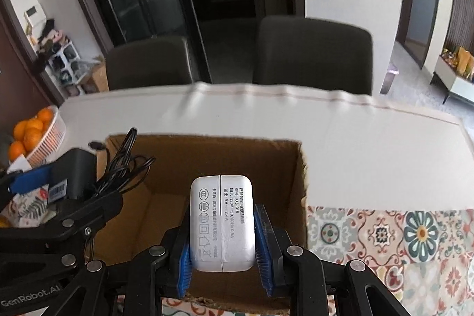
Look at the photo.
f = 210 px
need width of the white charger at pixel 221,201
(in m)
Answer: That'd be about 0.028m.
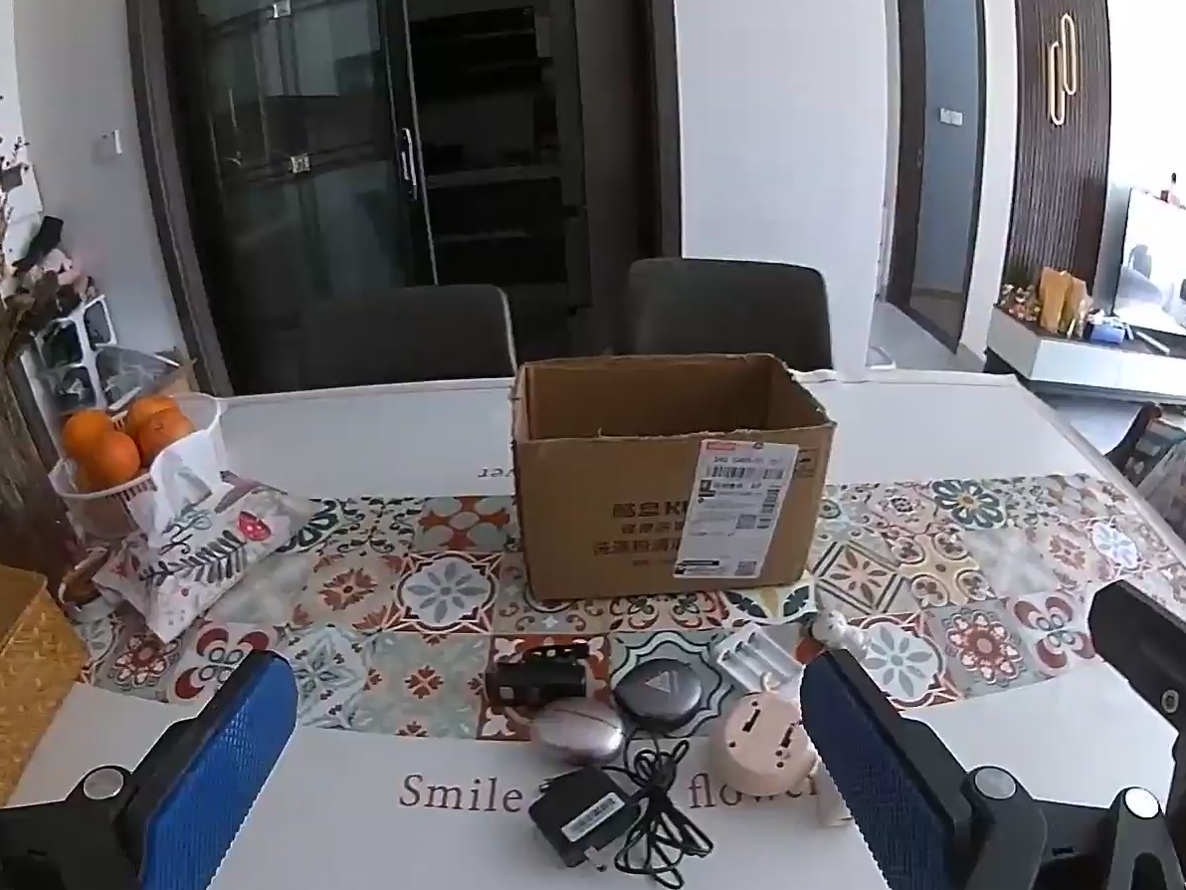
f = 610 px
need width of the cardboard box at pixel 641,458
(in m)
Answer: That'd be about 0.235m.
